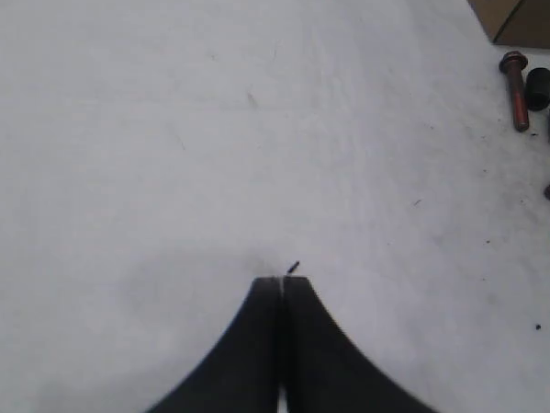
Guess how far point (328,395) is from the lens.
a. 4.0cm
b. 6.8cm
b.
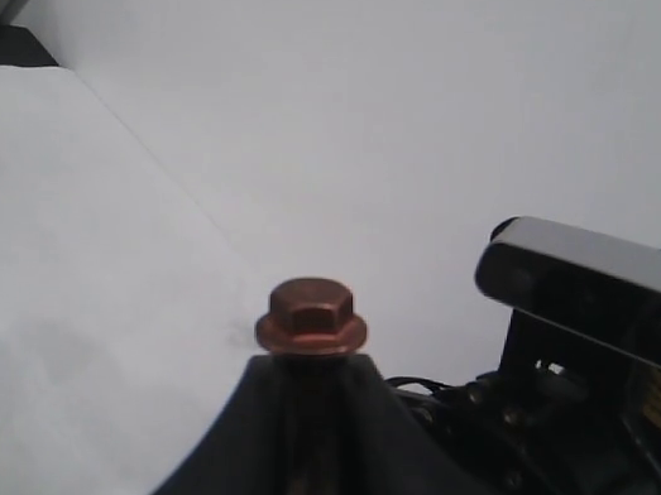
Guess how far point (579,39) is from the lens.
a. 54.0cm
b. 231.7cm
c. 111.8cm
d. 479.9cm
a.
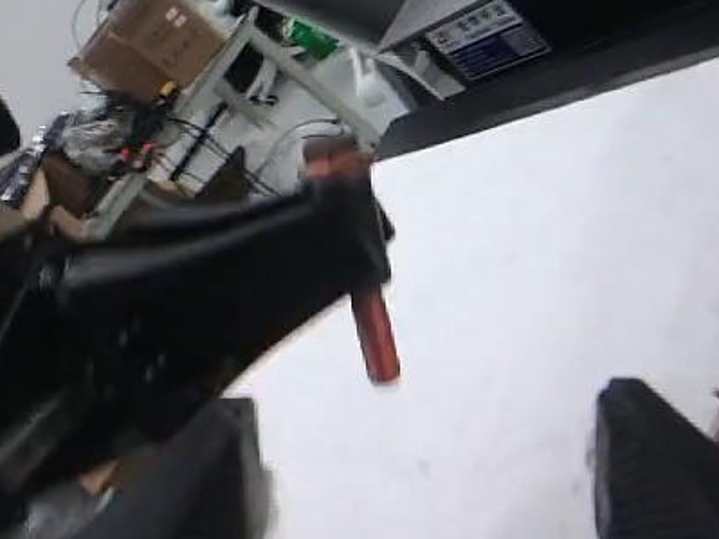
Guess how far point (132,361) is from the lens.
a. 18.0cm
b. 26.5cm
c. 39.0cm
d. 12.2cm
b.
